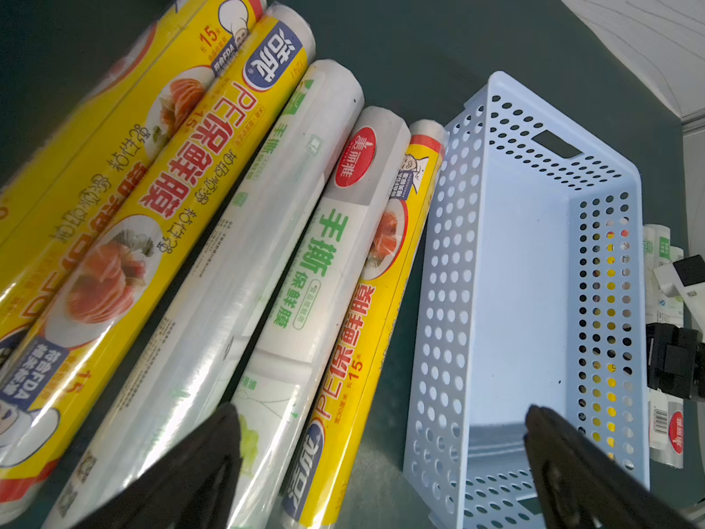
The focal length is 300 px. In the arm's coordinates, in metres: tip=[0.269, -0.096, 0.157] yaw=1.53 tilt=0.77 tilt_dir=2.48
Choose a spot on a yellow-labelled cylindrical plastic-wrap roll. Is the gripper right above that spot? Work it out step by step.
Yellow-labelled cylindrical plastic-wrap roll: at (181, 206)
Spot straight below the gripper: (305, 362)
Gap right in the picture ≈ -0.071 m
Gap up in the picture ≈ 0.085 m
Picture right, in the arm's axes = (cos(yaw), sin(yaw)) = (cos(1.53), sin(1.53)) = (0.041, 0.999)
Picture up, in the arm's axes = (-sin(yaw), cos(yaw)) = (-0.999, 0.041)
Move = gap right * picture right + gap up * picture up = -0.071 * (0.041, 0.999) + 0.085 * (-0.999, 0.041) = (-0.088, -0.067) m
New position = tip + move = (0.269, -0.096) + (-0.088, -0.067) = (0.181, -0.163) m
Distance to move = sqrt((-0.088)^2 + (-0.067)^2) = 0.111 m
Lined up (within 0.02 m)? 0.111 >= 0.02, so no
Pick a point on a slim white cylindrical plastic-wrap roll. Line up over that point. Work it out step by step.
Slim white cylindrical plastic-wrap roll: at (169, 395)
Spot straight below the gripper: (305, 362)
Gap right in the picture ≈ -0.069 m
Gap up in the picture ≈ -0.010 m
Picture right, in the arm's axes = (cos(yaw), sin(yaw)) = (cos(1.53), sin(1.53)) = (0.041, 0.999)
Picture up, in the arm's axes = (-sin(yaw), cos(yaw)) = (-0.999, 0.041)
Move = gap right * picture right + gap up * picture up = -0.069 * (0.041, 0.999) + (-0.010) * (-0.999, 0.041) = (0.007, -0.069) m
New position = tip + move = (0.269, -0.096) + (0.007, -0.069) = (0.276, -0.165) m
Distance to move = sqrt(0.007^2 + (-0.069)^2) = 0.069 m
Already lined up (within 0.02 m)? 0.069 >= 0.02, so no
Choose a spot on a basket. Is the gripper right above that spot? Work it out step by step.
Basket: at (531, 311)
Spot straight below the gripper: (305, 362)
Gap right in the picture ≈ 0.281 m
Gap up in the picture ≈ 0.021 m
Picture right, in the arm's axes = (cos(yaw), sin(yaw)) = (cos(1.53), sin(1.53)) = (0.041, 0.999)
Picture up, in the arm's axes = (-sin(yaw), cos(yaw)) = (-0.999, 0.041)
Move = gap right * picture right + gap up * picture up = 0.281 * (0.041, 0.999) + 0.021 * (-0.999, 0.041) = (-0.009, 0.282) m
New position = tip + move = (0.269, -0.096) + (-0.009, 0.282) = (0.260, 0.186) m
Distance to move = sqrt((-0.009)^2 + 0.282^2) = 0.282 m
Lined up (within 0.02 m)? 0.282 >= 0.02, so no
